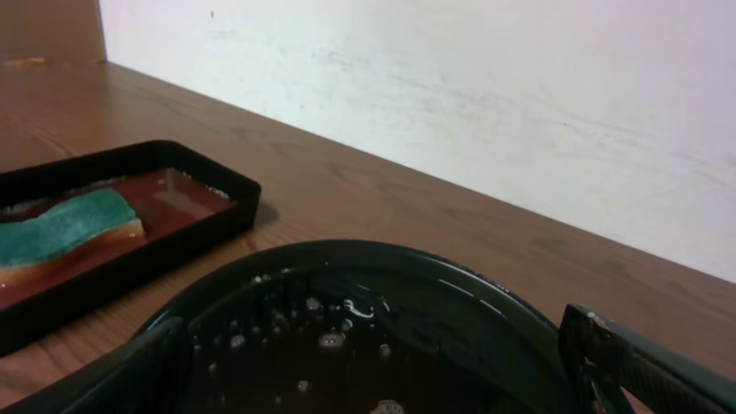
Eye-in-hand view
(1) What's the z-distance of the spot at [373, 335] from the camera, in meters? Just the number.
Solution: 0.311
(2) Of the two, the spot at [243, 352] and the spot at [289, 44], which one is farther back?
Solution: spot at [289, 44]
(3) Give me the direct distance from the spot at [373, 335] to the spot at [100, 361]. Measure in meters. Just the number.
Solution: 0.259
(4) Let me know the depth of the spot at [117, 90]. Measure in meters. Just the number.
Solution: 0.740
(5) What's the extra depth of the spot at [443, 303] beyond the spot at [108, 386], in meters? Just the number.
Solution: 0.292
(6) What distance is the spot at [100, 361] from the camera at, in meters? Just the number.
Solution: 0.071
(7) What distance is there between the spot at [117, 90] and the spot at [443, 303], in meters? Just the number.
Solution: 0.758
